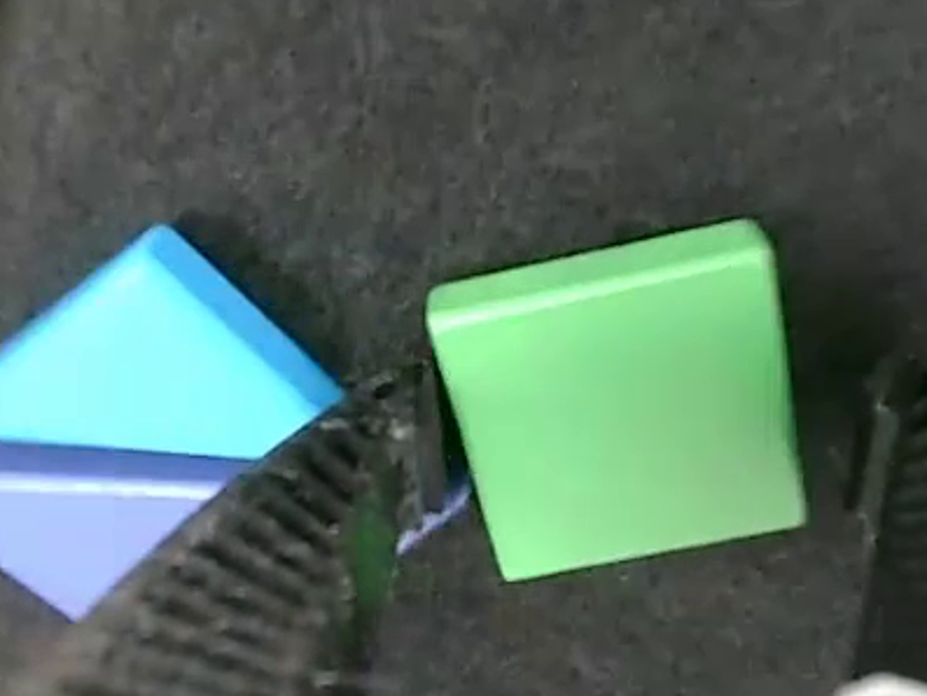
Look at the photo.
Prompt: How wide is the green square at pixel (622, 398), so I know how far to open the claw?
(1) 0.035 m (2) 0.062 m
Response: (1) 0.035 m

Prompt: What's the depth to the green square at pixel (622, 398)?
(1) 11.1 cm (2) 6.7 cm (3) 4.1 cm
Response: (1) 11.1 cm

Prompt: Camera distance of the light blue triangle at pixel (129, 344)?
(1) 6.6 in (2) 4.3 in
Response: (2) 4.3 in

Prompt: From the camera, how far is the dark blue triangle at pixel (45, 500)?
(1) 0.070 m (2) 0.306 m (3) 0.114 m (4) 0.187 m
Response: (3) 0.114 m

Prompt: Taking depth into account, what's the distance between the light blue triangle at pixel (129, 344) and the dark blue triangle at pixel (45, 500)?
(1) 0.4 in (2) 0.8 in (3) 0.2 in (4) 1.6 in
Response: (2) 0.8 in

